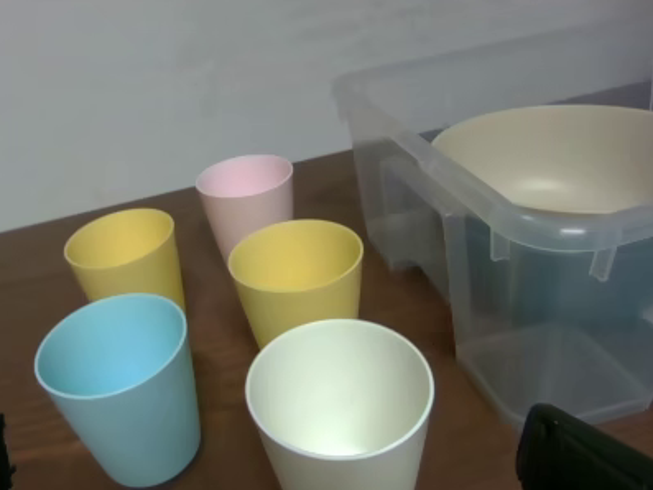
Quick one: depth of the cream cup at column 339, row 428 (meters)? Use a full sentence.
=> The distance between the camera and the cream cup at column 339, row 428 comes out to 0.283 metres.
What's the distance from my viewpoint to the spot at column 642, row 357 (meters)? Use a full sentence.
=> Looking through the camera, the spot at column 642, row 357 is about 0.284 metres away.
Roughly how far is the spot at column 581, row 273 from the cream cup at column 339, row 428 in the actual scene (meters)? Use a full sentence.
=> A straight line from the spot at column 581, row 273 to the cream cup at column 339, row 428 would be 0.137 metres long.
The spot at column 280, row 467 vs the spot at column 640, row 446, which is nearer the lens? Use a full sentence.
=> Checking the spot at column 280, row 467 against the spot at column 640, row 446, the one with less depth is the spot at column 280, row 467.
